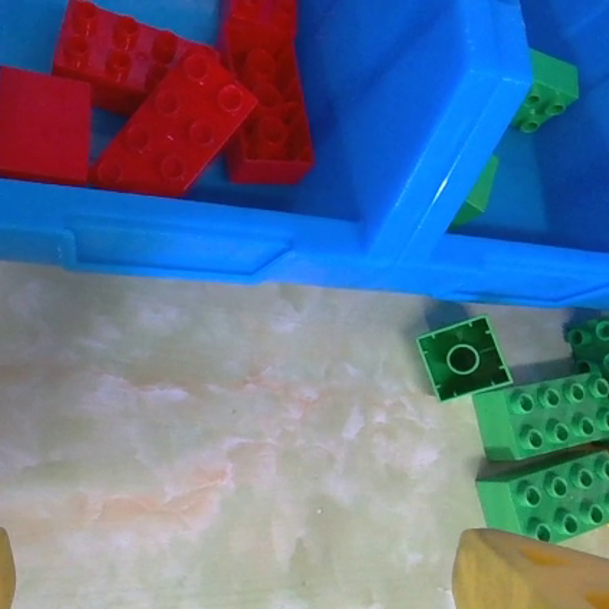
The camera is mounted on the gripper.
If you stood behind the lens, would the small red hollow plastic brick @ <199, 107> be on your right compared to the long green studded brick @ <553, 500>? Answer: no
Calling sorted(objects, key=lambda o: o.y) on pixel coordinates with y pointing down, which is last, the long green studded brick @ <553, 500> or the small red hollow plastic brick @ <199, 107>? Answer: the long green studded brick
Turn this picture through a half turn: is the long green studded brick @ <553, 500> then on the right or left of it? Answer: left
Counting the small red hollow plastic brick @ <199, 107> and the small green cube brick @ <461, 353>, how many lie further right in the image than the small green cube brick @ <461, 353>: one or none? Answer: none
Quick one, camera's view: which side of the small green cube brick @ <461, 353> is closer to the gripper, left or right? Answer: left
